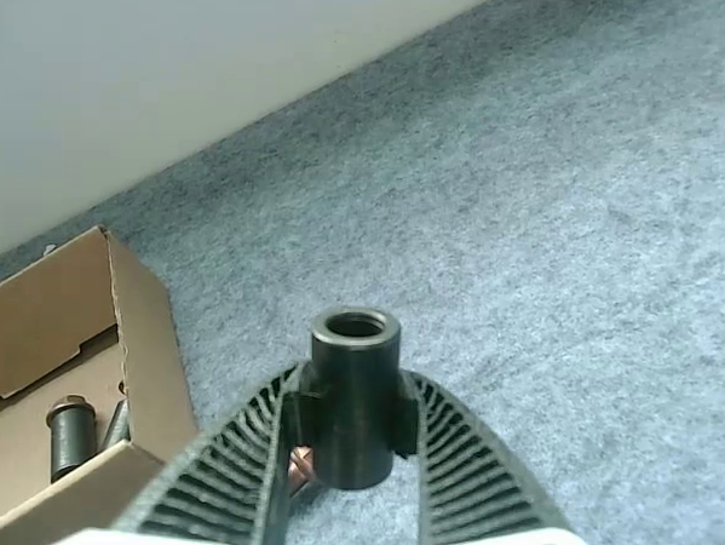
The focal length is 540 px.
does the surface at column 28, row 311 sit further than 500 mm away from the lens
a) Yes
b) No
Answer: b) No
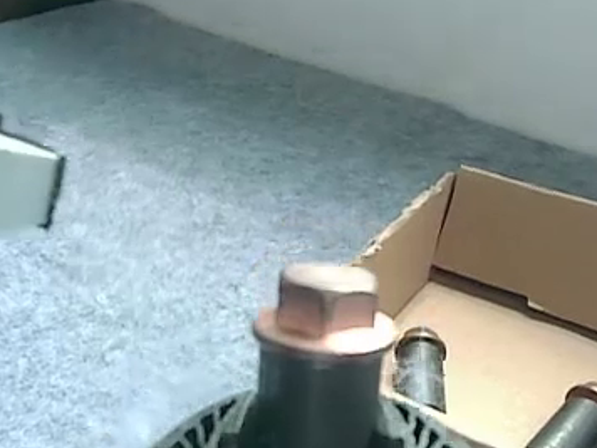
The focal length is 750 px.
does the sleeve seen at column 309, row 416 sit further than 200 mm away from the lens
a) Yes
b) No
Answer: b) No
